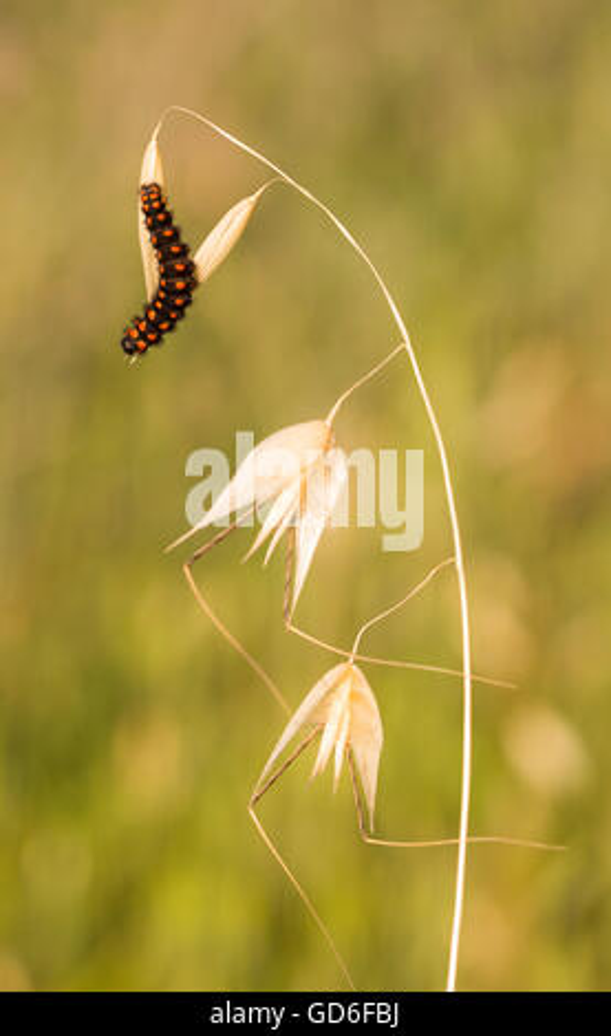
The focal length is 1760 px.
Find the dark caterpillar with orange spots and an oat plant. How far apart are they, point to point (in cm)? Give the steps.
Dark caterpillar with orange spots: at (168, 276), depth ≈ 25.8 cm
Oat plant: at (305, 523), depth ≈ 24.6 cm
Offset in the image plane ≈ 4.1 cm
Depth offset = 25.8 - 24.6 = 1.2 cm
Distance = √(offset in the image plane² + depth offset²) = √(4.1² + 1.2²) = 4.3 cm
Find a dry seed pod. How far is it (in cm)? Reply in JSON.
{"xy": [287, 490], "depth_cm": 24.5}
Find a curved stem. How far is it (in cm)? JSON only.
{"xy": [453, 516], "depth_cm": 22.0}
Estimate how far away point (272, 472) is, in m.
0.24
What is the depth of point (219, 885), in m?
0.34
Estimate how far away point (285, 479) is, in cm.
24.5
